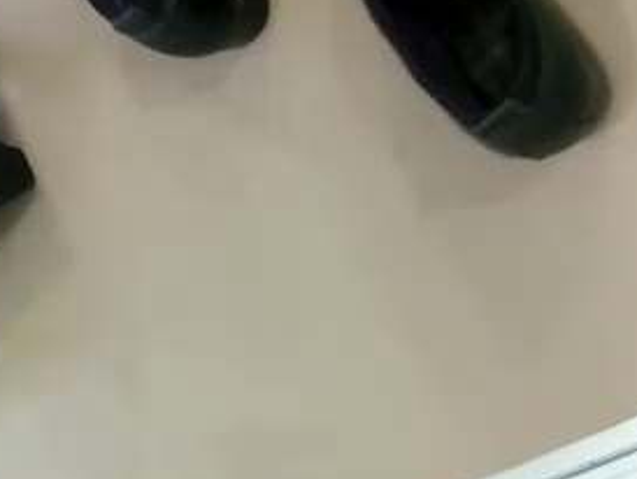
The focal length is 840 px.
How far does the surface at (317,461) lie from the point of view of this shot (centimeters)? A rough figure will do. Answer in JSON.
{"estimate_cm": 58}
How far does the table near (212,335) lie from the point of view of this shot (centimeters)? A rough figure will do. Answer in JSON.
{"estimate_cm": 62}
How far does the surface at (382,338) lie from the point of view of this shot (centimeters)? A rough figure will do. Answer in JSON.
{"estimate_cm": 53}
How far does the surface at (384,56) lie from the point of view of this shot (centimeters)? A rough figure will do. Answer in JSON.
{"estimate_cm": 49}
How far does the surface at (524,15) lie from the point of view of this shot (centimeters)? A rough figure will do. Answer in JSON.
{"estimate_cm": 34}
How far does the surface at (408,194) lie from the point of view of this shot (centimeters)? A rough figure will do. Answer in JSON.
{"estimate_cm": 50}
